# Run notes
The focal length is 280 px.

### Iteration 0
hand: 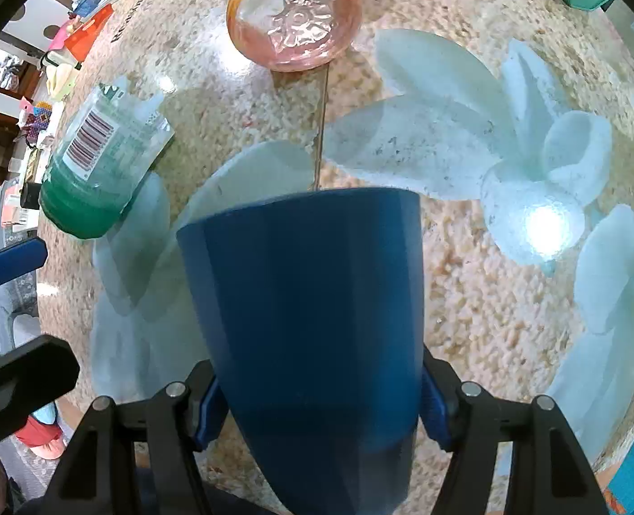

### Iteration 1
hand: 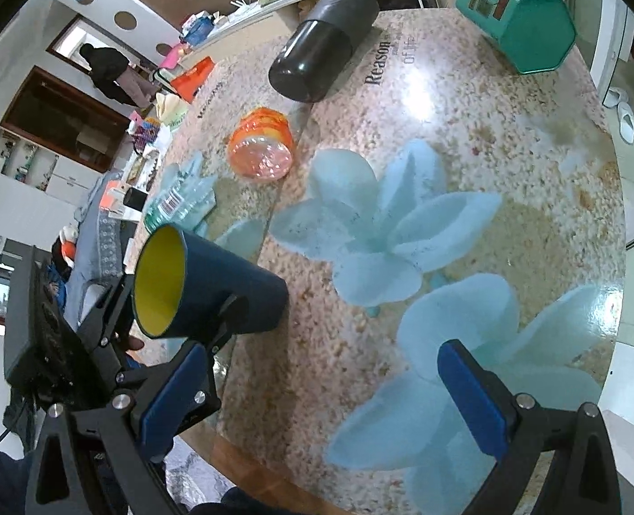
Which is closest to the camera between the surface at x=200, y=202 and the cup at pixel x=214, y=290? The cup at pixel x=214, y=290.
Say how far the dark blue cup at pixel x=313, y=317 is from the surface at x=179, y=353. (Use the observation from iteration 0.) 5.2 in.
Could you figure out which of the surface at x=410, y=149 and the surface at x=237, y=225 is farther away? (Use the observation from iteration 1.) The surface at x=237, y=225.
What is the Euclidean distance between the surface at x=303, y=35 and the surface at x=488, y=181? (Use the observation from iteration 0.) 4.5 in.
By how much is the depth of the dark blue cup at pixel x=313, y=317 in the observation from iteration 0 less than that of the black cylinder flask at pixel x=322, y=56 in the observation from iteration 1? 7.1 in.
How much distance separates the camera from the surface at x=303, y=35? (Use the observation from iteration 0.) 4.0 in.
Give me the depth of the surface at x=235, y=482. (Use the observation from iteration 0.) 5.6 in.
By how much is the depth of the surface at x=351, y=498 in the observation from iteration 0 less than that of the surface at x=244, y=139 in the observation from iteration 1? 6.4 in.
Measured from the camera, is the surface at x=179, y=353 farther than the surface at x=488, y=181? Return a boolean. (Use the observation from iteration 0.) True
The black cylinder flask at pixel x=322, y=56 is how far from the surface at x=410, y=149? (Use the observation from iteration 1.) 5.5 in.
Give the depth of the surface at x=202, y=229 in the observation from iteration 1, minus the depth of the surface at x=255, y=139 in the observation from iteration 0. 7.5 in.
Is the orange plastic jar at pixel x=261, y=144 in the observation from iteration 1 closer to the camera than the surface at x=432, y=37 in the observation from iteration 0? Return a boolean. False
